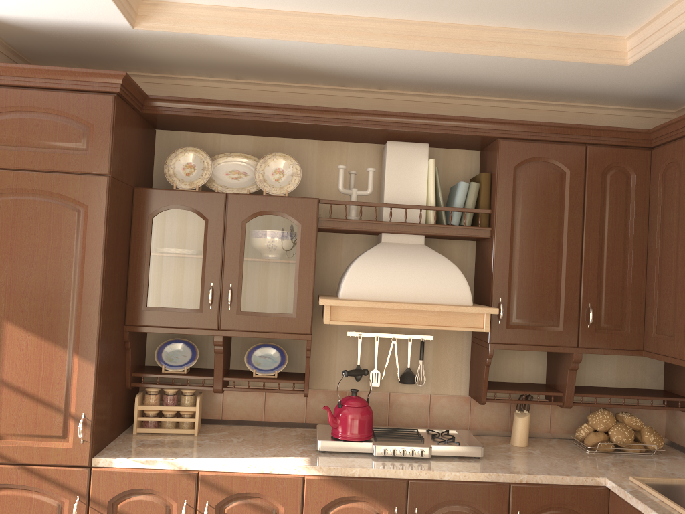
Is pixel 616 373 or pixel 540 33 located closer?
pixel 540 33

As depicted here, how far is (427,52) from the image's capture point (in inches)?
94.5

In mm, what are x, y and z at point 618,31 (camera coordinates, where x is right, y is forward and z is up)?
(1090, 2342, 889)

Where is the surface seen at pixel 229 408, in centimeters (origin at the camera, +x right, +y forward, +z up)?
(-55, 286, -73)

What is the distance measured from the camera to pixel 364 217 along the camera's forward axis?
9.61ft

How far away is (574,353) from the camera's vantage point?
2.66 m

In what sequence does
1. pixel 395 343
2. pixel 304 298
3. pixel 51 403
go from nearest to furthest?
pixel 51 403
pixel 304 298
pixel 395 343

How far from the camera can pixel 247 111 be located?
8.51ft

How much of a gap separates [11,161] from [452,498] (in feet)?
7.01

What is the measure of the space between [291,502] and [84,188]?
1.44 metres

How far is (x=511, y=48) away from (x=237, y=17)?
3.60 ft

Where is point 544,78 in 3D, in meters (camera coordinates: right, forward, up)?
(0.89, 2.63, 0.79)

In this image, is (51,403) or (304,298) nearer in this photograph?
(51,403)

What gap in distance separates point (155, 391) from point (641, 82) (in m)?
2.55

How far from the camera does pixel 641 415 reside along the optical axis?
2967 millimetres

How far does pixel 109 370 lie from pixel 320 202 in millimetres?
1132

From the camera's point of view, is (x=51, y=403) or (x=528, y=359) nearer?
(x=51, y=403)

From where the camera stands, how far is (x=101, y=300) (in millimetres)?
2273

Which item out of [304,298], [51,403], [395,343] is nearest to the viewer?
[51,403]

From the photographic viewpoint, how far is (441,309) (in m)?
2.48

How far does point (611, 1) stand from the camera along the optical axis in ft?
6.89

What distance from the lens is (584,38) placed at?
2.39 m

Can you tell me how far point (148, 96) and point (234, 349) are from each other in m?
1.22
